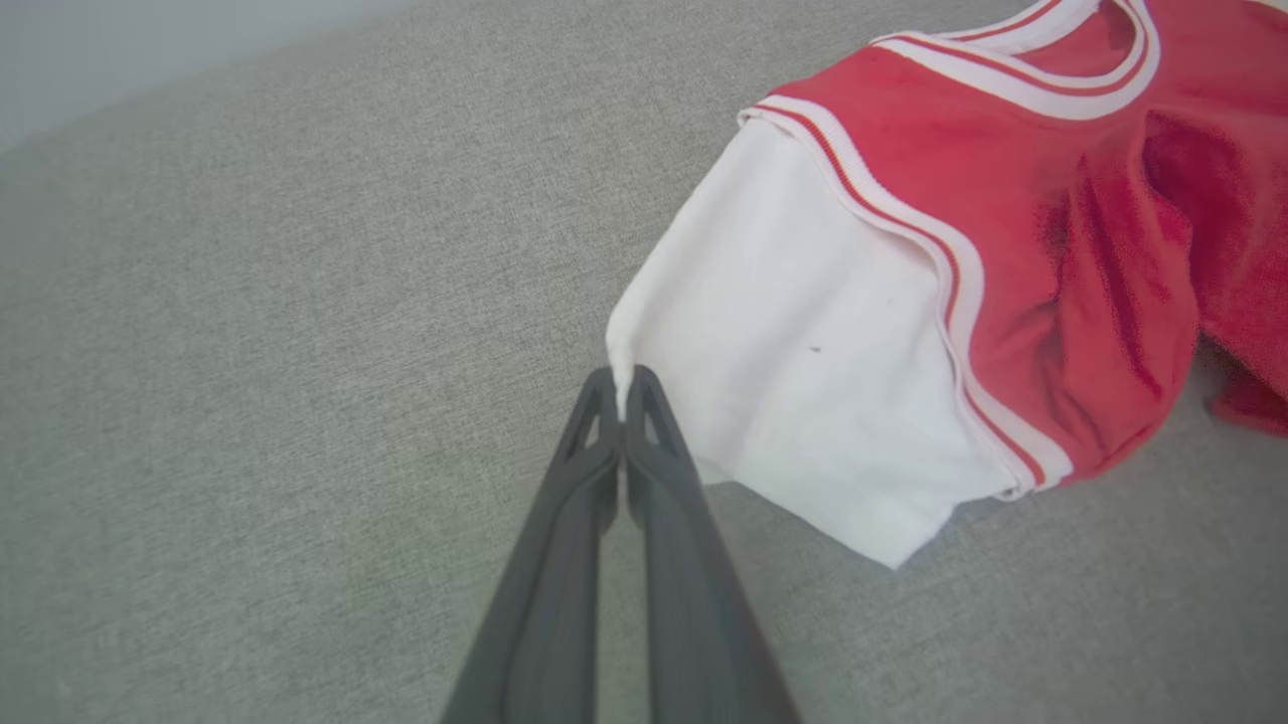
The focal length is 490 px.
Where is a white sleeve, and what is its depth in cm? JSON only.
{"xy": [776, 310], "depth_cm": 14.9}
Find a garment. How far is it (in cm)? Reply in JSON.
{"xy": [1049, 147], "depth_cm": 18.3}
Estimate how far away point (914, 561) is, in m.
0.146
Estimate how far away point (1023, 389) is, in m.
0.153
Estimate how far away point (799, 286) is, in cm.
15.2
